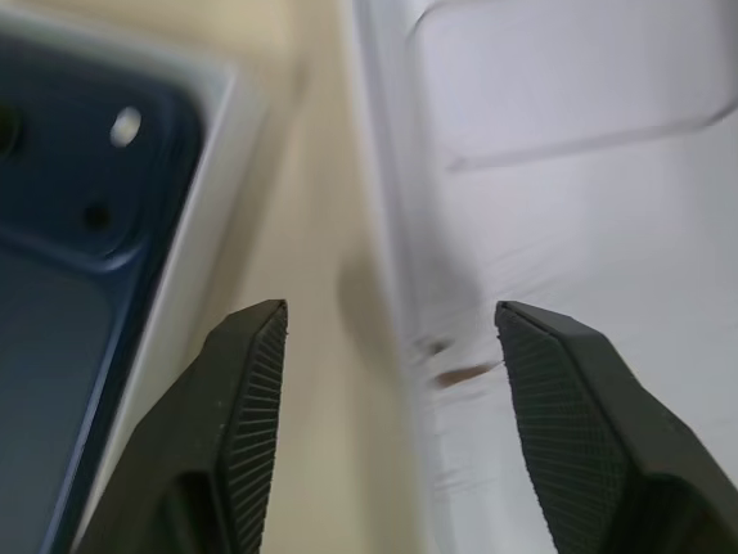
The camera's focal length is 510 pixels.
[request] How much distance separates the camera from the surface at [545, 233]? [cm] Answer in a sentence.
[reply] The distance from the camera to the surface at [545, 233] is 11.6 centimetres.
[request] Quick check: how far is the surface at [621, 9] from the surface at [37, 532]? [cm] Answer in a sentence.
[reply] The distance of the surface at [621, 9] from the surface at [37, 532] is about 17.4 centimetres.
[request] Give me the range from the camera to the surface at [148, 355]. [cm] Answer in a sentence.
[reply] The surface at [148, 355] appears at a camera distance of 11.4 centimetres.
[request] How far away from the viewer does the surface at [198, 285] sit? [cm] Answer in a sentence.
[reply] Looking through the camera, the surface at [198, 285] is about 11.9 centimetres away.
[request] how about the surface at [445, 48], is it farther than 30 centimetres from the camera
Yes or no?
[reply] No
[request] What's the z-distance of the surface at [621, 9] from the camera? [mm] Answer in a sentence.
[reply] In camera coordinates, the surface at [621, 9] has a depth of 116 millimetres.
